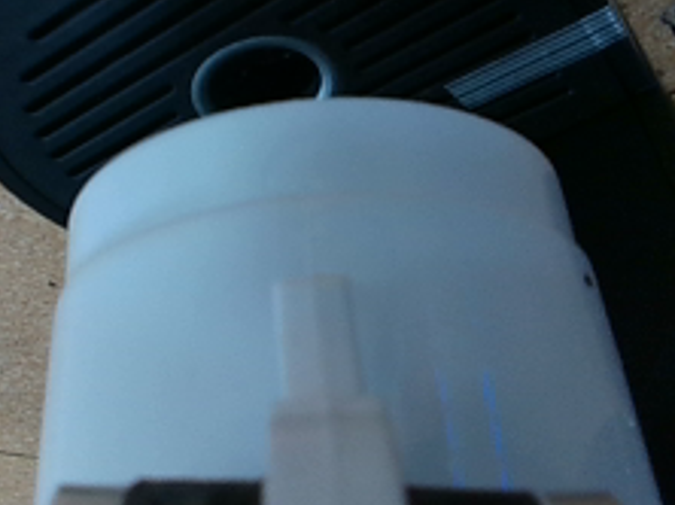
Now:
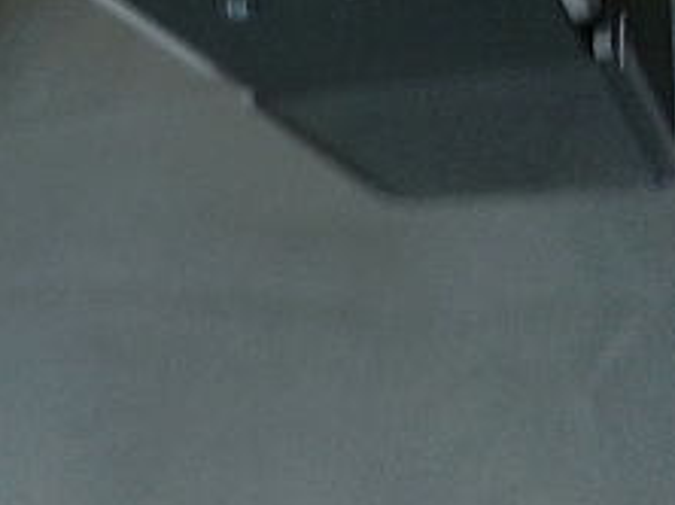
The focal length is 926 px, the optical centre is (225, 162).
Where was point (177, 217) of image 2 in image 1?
out of view
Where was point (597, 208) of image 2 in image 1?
out of view
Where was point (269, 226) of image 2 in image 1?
out of view
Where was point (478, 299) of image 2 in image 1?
out of view
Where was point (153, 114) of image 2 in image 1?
out of view
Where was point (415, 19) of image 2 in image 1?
out of view
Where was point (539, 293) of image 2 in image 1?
out of view
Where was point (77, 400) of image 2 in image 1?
out of view
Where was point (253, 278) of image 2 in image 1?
out of view
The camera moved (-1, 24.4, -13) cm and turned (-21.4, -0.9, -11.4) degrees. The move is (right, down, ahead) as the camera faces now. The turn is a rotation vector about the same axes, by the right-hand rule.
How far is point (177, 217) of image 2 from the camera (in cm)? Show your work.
Match in image 1: out of view, so can't triangulate
Estimated depth ≈ 61.0 cm
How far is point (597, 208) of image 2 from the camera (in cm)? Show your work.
Match in image 1: out of view, so can't triangulate
Estimated depth ≈ 46.8 cm
